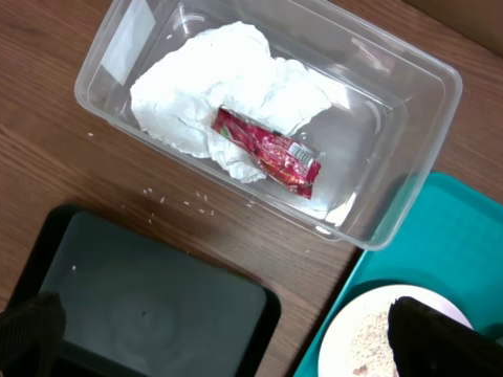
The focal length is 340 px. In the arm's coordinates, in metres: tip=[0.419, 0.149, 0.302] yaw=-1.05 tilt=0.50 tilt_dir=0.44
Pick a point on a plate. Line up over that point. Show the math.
Plate: at (345, 326)
Going straight down, the gripper lands at: (216, 229)
Offset right in the picture ≈ 0.150 m
Offset up in the picture ≈ -0.109 m
Picture right, in the arm's axes = (cos(yaw), sin(yaw)) = (cos(-1.05), sin(-1.05)) = (0.498, -0.867)
Picture up, in the arm's axes = (-sin(yaw), cos(yaw)) = (0.867, 0.498)
Move = offset right × picture right + offset up × picture up = 0.150 × (0.498, -0.867) + (-0.109) × (0.867, 0.498) = (-0.020, -0.184) m
New position = tip + move = (0.419, 0.149) + (-0.020, -0.184) = (0.399, -0.035) m
Length of the move = √((-0.020)² + (-0.184)²) = 0.185 m
Lined up already (within 0.02 m)? 0.185 ≥ 0.02, so no
